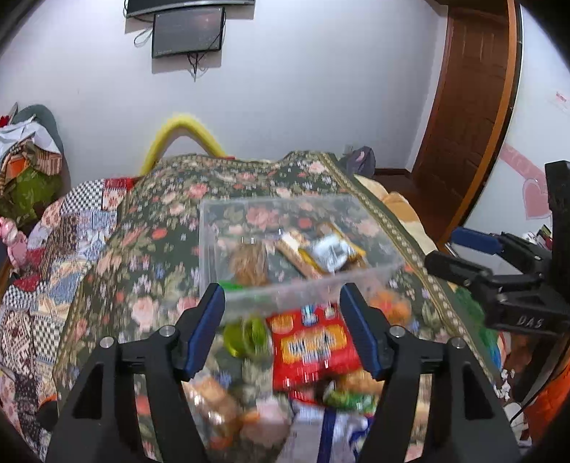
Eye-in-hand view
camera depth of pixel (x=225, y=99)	1153 millimeters
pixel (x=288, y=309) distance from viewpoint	249 millimeters
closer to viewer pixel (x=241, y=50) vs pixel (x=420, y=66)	pixel (x=241, y=50)
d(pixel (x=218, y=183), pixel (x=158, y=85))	1038 millimeters
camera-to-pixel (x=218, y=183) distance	473 millimeters
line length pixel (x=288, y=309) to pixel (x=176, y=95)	1334 millimeters
